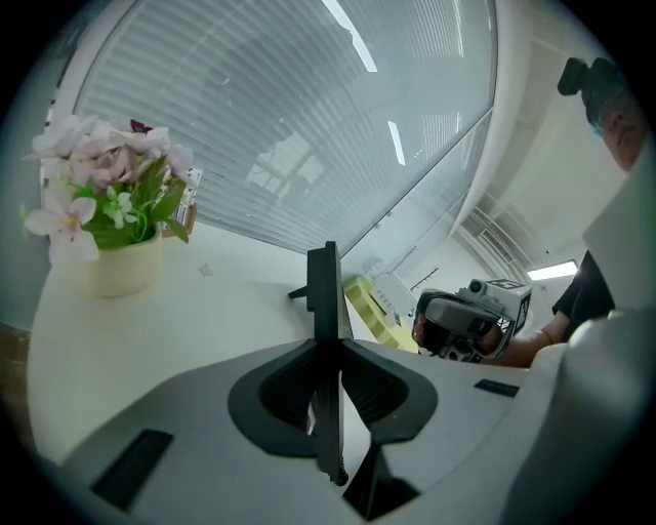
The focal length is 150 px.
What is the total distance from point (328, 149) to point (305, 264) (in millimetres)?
411

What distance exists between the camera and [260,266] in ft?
1.29

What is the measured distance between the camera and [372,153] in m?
0.47

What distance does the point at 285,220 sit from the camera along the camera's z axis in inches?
20.12

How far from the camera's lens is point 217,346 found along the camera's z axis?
0.609ft

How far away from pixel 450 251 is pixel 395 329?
10.893ft

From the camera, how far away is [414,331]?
7.67 inches

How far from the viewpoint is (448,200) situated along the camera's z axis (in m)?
1.23

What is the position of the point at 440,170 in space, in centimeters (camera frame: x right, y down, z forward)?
(69.4, -58.1, 74.8)

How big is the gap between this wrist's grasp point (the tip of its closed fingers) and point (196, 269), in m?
0.29

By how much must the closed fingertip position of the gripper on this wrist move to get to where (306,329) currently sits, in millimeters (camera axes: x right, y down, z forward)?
(-58, 103, 243)

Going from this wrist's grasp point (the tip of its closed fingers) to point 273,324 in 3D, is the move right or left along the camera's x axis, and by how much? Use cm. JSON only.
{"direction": "left", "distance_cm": 11.9}

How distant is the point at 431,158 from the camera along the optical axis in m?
0.63

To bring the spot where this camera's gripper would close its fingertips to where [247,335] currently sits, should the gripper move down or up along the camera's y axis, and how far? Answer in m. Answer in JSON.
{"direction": "down", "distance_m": 0.069}

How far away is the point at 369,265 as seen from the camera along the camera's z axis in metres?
1.31

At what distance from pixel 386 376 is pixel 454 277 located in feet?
13.55

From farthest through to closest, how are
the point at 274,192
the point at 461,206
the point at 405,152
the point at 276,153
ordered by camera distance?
the point at 461,206 > the point at 405,152 > the point at 274,192 > the point at 276,153

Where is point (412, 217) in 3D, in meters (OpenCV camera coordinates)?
(0.632, -0.349, 1.048)

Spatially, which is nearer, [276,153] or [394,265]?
[276,153]

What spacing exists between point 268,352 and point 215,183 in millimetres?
397

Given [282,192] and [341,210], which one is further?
[341,210]

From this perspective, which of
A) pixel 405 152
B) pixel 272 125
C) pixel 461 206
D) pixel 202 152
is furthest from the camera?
pixel 461 206

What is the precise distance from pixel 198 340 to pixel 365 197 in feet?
2.31

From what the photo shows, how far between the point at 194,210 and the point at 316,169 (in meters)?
0.34

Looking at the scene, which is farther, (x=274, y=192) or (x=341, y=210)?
(x=341, y=210)

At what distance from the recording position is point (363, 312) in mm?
1016

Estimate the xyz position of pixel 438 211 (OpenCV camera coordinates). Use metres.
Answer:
(1.086, -0.521, 1.296)
